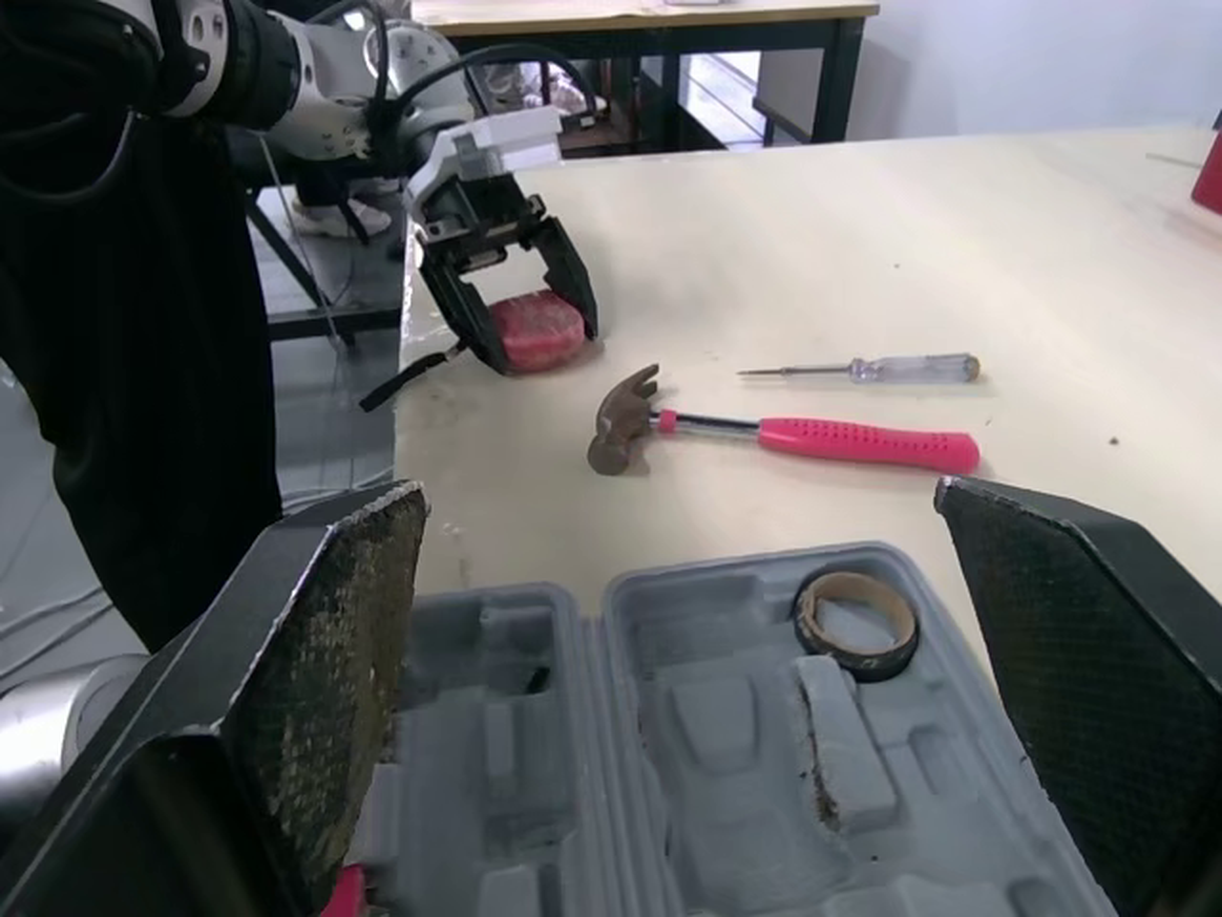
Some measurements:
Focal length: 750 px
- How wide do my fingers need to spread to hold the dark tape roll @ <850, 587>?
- Approx. 43 millimeters.
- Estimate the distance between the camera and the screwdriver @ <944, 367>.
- Approx. 395 millimeters.
